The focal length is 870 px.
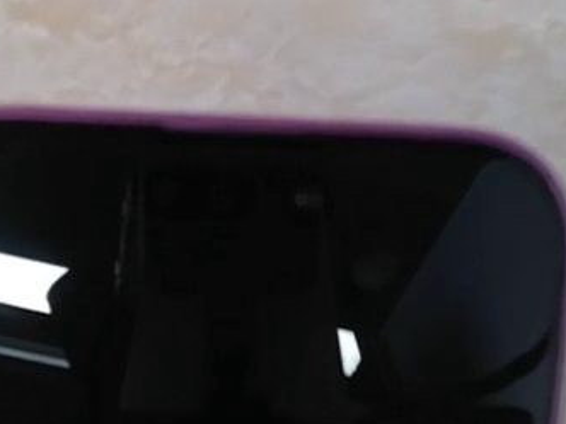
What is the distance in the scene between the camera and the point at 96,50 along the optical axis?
0.318 meters

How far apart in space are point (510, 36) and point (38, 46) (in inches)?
6.98

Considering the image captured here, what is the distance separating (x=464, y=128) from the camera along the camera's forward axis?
294 mm

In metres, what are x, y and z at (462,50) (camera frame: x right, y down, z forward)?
(0.065, -0.058, 0.309)

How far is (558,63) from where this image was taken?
12.00 inches

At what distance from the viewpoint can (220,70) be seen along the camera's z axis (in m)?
0.311

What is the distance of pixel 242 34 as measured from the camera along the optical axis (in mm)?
317

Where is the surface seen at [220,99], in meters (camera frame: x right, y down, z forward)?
(-0.022, -0.040, 0.306)

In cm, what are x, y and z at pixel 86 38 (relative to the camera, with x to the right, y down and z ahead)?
(-7.5, -6.6, 32.1)

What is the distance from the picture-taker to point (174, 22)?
32.2 centimetres

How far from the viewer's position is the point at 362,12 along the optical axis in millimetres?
318

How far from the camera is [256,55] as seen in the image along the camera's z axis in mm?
313

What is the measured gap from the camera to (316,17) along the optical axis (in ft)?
1.046
